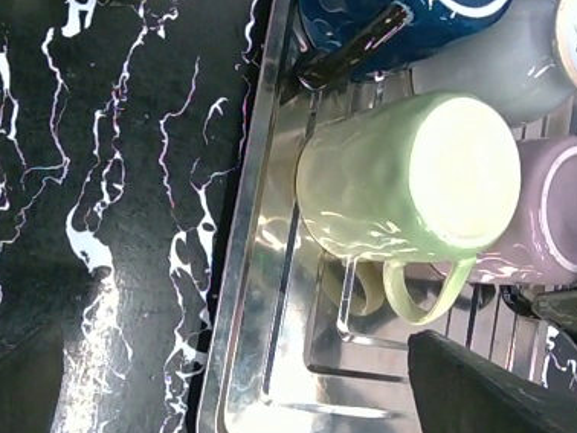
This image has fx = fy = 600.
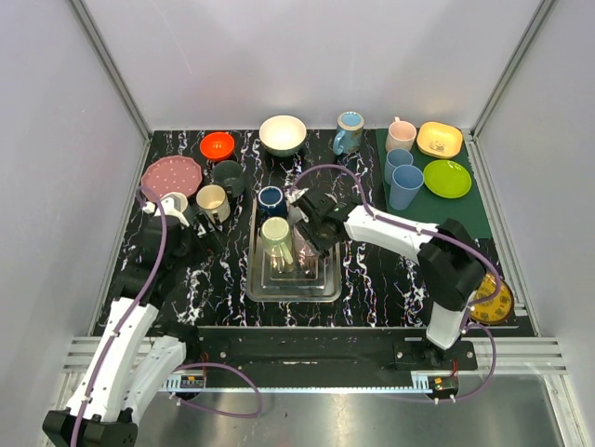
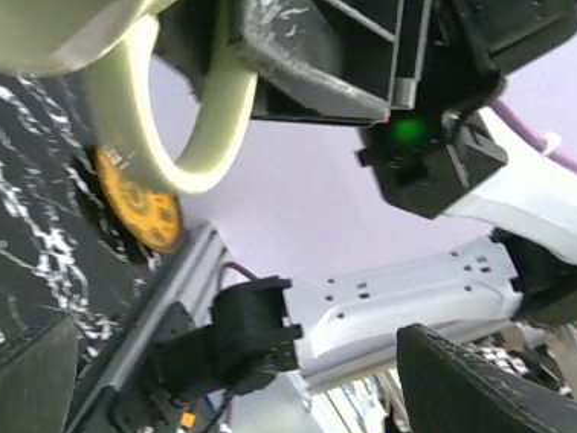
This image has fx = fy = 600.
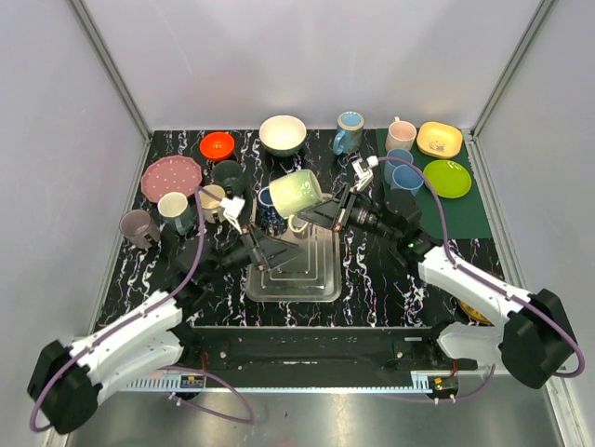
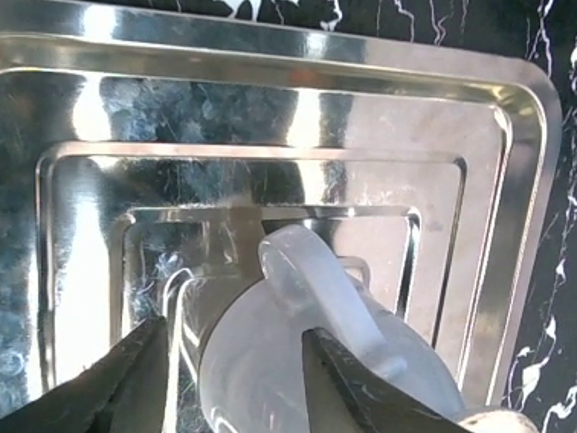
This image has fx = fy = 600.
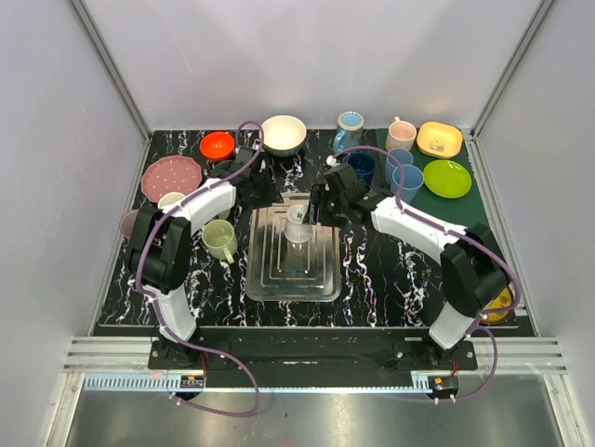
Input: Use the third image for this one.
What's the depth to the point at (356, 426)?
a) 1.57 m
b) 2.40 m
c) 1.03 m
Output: c)
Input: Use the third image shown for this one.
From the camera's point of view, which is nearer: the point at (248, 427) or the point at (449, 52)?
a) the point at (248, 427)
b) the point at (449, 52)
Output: b)
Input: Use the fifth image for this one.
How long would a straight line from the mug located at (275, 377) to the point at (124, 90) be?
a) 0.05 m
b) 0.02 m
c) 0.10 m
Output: c)
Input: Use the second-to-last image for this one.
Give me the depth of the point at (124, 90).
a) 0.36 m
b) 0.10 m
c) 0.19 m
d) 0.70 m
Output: c)
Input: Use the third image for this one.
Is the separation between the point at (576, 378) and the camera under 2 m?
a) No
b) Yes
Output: b)
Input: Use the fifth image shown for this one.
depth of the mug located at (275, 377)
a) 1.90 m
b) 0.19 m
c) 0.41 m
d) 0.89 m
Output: b)
